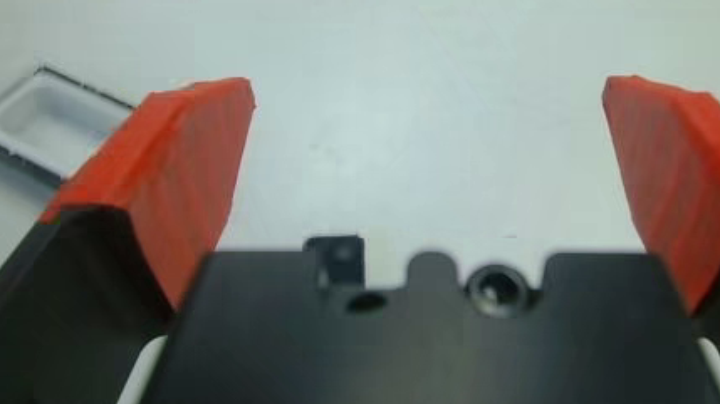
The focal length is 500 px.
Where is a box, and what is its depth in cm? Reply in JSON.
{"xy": [46, 123], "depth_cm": 25.9}
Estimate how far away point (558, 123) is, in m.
0.302
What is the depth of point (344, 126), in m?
0.283
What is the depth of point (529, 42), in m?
0.342
